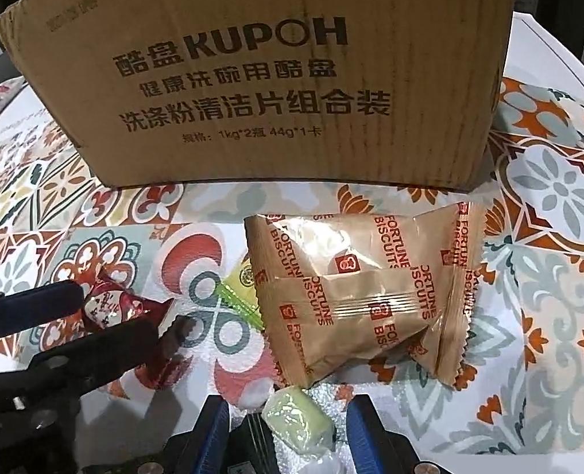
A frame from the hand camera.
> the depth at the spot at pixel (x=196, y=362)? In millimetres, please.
142 millimetres
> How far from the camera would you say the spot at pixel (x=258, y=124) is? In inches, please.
6.5 inches
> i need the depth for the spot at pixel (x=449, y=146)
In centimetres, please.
15.0 centimetres
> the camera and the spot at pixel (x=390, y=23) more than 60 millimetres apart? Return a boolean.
true
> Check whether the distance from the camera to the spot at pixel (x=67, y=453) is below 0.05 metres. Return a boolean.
false
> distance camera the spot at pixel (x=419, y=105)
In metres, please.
0.136 metres
